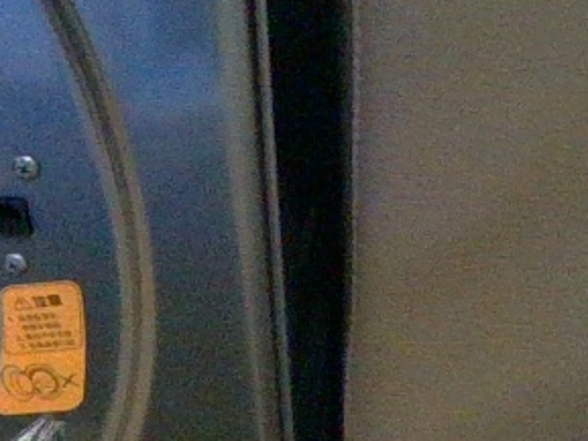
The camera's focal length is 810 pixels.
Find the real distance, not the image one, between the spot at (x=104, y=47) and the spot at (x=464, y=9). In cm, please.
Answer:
10.9
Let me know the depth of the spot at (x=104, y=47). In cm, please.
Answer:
24.2
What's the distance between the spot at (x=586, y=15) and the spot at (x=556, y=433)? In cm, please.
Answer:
17.4
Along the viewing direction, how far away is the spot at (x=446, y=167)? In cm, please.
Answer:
27.5
